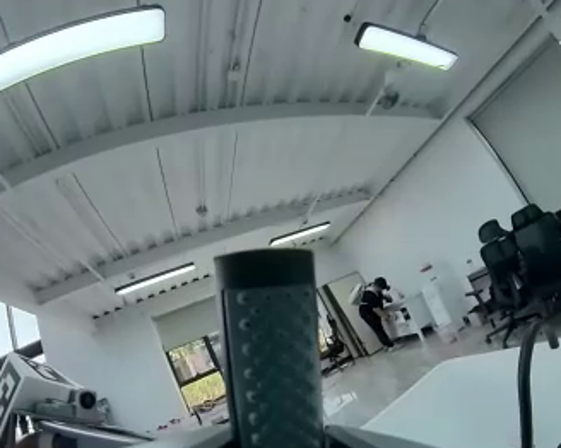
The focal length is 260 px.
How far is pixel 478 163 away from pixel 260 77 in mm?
2863

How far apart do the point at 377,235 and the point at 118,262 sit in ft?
14.132

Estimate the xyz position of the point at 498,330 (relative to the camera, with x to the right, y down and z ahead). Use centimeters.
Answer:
(230.9, 96.8, 203.4)

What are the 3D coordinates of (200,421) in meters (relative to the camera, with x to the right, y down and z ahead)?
(-1.463, 3.348, 3.502)

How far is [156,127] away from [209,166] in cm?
80.4

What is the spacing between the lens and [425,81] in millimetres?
2659

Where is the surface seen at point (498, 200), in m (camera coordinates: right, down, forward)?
(2.741, -0.463, 2.781)

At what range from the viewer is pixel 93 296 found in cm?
346.9

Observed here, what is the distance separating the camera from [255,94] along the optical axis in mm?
2140

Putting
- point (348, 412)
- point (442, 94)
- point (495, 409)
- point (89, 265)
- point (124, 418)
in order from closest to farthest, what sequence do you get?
1. point (495, 409)
2. point (348, 412)
3. point (89, 265)
4. point (442, 94)
5. point (124, 418)

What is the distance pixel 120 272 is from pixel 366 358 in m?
4.361

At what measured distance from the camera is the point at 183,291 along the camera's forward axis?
468.9 centimetres

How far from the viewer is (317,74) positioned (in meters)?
2.182

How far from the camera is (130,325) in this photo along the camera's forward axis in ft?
13.691

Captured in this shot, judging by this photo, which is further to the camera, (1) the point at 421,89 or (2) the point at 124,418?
(2) the point at 124,418

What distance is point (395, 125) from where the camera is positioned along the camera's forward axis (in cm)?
306.6

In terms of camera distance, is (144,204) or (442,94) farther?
(442,94)

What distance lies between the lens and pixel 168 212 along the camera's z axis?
2.907m

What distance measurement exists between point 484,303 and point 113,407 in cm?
583.7

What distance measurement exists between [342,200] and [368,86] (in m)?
2.118

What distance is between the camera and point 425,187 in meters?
3.741

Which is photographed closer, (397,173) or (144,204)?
(144,204)

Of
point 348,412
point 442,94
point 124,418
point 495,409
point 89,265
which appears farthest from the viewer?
point 124,418
